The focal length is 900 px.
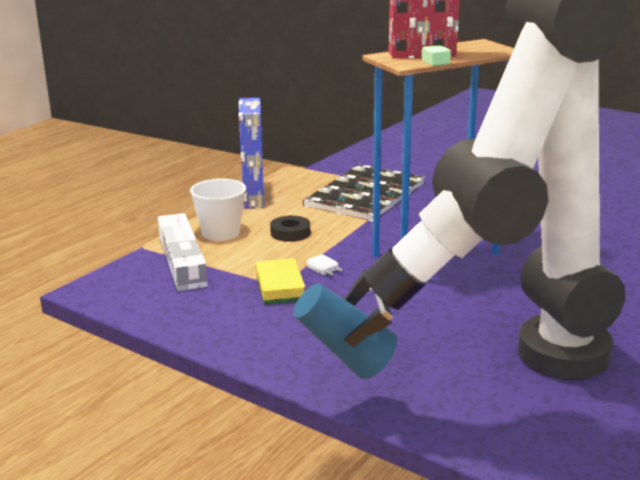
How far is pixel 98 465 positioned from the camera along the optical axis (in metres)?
2.38

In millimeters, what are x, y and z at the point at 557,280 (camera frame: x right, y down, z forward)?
(283, 48, 1067)

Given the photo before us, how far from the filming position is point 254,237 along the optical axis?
1.49 metres

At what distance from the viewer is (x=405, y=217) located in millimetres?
1307

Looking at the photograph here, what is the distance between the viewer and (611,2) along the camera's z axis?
90.6 cm

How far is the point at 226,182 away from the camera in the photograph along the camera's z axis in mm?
1510

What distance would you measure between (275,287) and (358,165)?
550mm

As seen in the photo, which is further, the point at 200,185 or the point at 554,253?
the point at 200,185

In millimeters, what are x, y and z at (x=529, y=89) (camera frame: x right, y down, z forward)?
(215, -154, 920)

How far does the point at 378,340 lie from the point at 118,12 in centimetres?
407.0

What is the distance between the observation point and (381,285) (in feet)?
3.18

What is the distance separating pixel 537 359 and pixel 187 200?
3.10 metres

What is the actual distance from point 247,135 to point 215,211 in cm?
17.1

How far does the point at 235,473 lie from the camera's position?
2344 millimetres

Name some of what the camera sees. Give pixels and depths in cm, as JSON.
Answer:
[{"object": "sponge", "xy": [279, 281], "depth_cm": 128.9}, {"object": "plug", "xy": [323, 265], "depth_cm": 135.8}]

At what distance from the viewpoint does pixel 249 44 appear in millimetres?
4338

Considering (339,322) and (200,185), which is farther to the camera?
(200,185)

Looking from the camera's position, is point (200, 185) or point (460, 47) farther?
point (200, 185)
